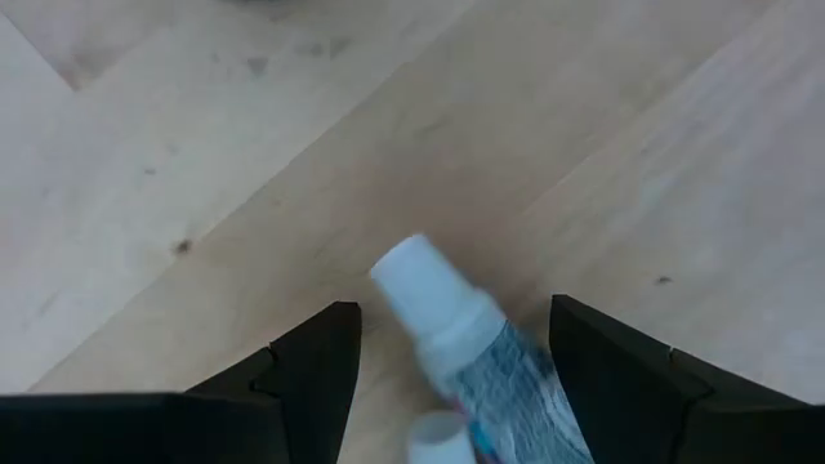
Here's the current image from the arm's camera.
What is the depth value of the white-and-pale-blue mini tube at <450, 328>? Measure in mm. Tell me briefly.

Somewhere near 103 mm.

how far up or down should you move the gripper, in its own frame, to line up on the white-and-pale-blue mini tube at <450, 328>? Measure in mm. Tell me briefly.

Approximately 1 mm down.

